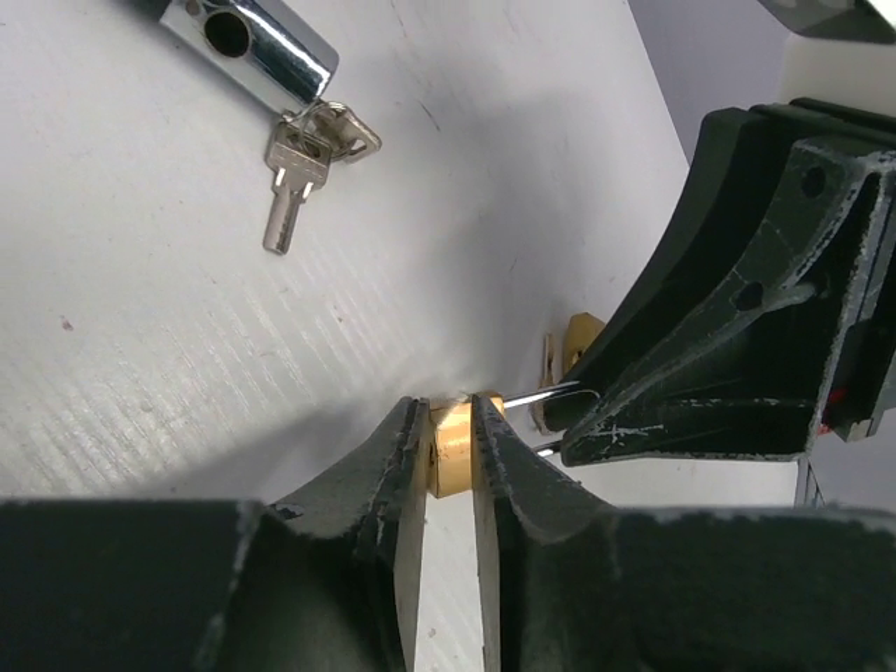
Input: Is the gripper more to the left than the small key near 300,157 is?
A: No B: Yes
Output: A
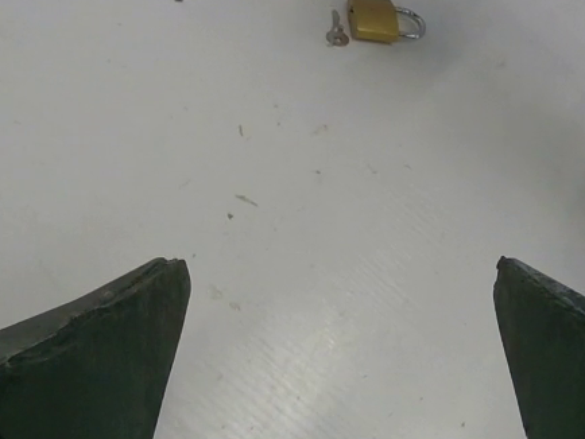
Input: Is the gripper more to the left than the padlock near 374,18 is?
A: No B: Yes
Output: B
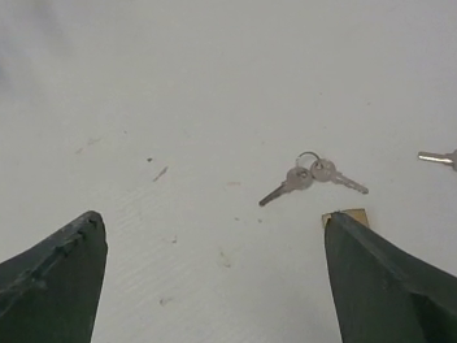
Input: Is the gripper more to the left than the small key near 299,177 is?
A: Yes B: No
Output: A
